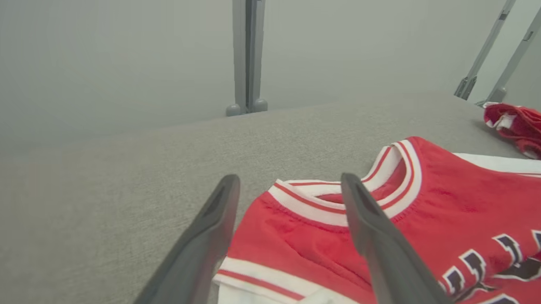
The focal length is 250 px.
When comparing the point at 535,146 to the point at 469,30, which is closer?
the point at 535,146

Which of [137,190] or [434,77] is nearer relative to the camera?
[137,190]

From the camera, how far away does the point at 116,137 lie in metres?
0.302

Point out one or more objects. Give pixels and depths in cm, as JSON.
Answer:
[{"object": "garment", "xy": [429, 198], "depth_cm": 19.2}]

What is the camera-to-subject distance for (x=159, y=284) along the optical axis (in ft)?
0.201

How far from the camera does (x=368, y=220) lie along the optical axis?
7.6 centimetres

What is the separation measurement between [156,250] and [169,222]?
0.081ft

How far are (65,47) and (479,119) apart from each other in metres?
0.697

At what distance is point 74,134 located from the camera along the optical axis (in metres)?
0.526

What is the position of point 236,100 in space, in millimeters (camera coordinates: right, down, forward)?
(-83, -126, 651)

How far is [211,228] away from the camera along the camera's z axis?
0.079m

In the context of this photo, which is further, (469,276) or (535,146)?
(535,146)

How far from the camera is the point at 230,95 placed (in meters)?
0.634

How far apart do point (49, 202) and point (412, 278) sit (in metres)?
0.264

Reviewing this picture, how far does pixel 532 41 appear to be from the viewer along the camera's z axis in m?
0.791

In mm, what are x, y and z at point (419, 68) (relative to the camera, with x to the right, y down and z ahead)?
(523, -295, 861)

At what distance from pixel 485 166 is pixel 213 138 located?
0.938ft

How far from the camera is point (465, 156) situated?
0.813 feet
